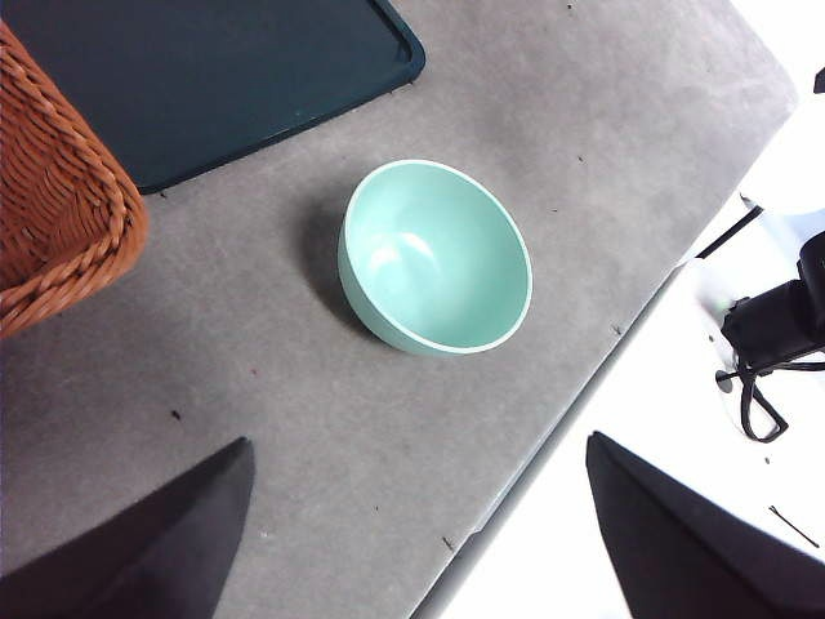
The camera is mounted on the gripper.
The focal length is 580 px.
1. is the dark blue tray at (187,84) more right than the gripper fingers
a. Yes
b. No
b.
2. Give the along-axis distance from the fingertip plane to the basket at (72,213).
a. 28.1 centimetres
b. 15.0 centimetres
b.
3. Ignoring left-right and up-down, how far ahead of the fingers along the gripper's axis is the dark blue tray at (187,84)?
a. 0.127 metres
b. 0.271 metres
b.
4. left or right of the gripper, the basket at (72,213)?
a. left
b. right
a.
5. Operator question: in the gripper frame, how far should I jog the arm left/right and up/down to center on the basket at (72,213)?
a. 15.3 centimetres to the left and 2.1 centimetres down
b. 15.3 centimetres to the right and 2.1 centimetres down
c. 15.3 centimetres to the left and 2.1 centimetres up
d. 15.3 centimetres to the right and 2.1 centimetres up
c.
